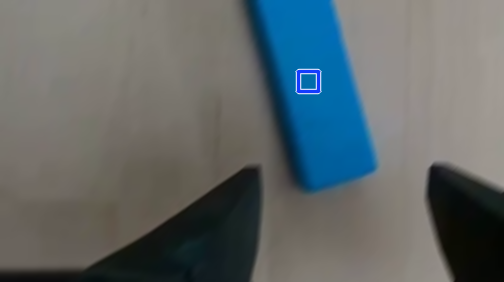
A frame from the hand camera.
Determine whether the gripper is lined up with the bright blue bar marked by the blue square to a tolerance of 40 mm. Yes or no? yes
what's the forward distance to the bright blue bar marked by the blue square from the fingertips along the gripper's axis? 25 mm
